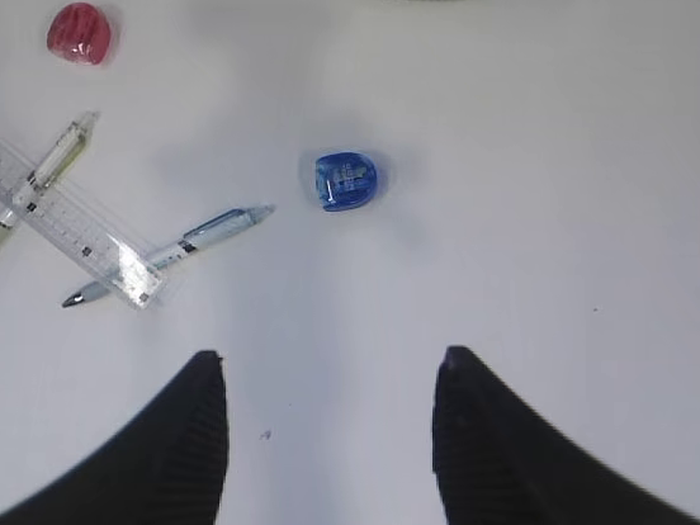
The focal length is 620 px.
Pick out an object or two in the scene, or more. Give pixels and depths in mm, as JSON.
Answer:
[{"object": "blue sharpener", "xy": [345, 180], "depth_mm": 401}, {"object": "ruler", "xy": [65, 222], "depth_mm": 422}]

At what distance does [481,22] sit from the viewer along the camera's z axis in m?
0.427

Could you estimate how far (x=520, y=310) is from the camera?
15.94 inches

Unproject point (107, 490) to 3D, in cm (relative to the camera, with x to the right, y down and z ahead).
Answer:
(-2.8, 2.7, 7.4)

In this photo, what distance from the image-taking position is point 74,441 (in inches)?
16.10

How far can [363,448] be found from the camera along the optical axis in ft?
1.315

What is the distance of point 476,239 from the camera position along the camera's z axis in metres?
0.411

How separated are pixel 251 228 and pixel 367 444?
159mm

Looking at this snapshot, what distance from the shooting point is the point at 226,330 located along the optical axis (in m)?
0.412

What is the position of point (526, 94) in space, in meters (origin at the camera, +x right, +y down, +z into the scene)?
(0.119, -0.113, 0.420)

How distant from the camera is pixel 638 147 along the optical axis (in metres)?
0.413

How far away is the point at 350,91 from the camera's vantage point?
42.6cm

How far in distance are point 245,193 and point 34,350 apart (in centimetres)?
17.5

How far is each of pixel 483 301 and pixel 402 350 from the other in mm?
61

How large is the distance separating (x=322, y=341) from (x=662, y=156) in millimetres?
252
